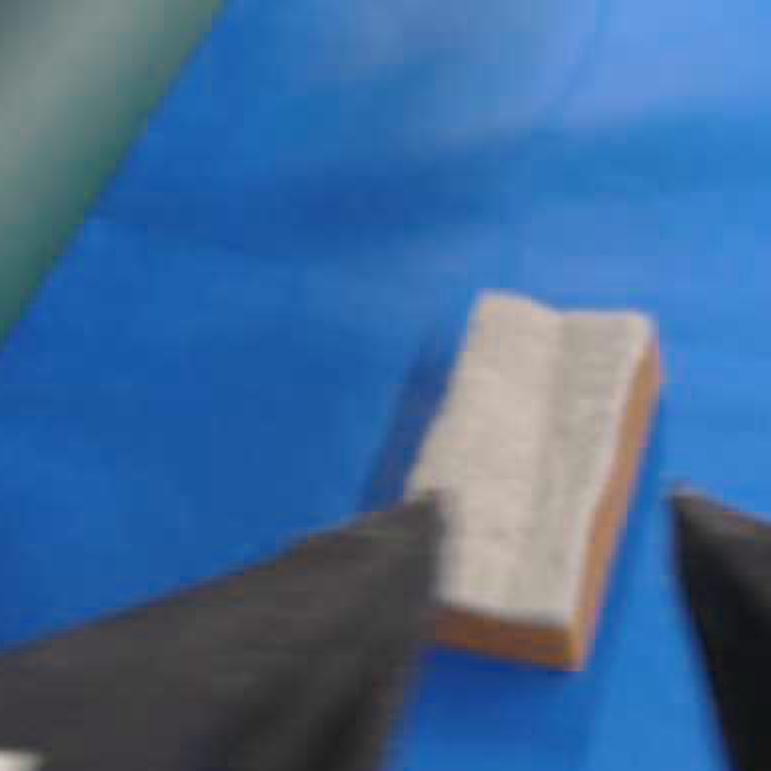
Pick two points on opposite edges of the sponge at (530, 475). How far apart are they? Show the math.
Physical size ≈ 5.8 cm
Endpoints: (422, 446), (628, 502)
Apparent size = √((628 - 422)² + (502 - 446)²) = 213 px
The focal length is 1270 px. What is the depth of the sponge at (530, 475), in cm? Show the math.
Distance = focal length · physical size / apparent size = 1270 · 5.8 / 213 = 34.6 cm
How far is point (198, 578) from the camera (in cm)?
35.8
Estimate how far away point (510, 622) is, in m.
0.312
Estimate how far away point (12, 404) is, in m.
0.401
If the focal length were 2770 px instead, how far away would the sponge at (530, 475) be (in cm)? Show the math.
Distance = focal length · physical size / apparent size = 2770 · 5.8 / 213 = 75.4 cm
